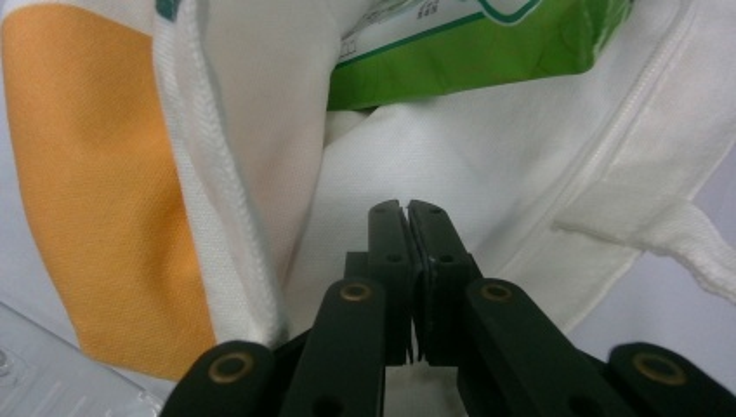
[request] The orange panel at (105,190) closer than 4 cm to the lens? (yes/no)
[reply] No
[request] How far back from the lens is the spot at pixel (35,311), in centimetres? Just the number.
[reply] 13.3
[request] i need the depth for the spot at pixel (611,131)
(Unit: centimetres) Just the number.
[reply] 12.5
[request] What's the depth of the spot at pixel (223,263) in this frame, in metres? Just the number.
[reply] 0.078
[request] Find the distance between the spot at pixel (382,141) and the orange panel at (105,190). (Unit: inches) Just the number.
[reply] 3.1
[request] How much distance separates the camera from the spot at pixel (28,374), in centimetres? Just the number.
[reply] 12.7
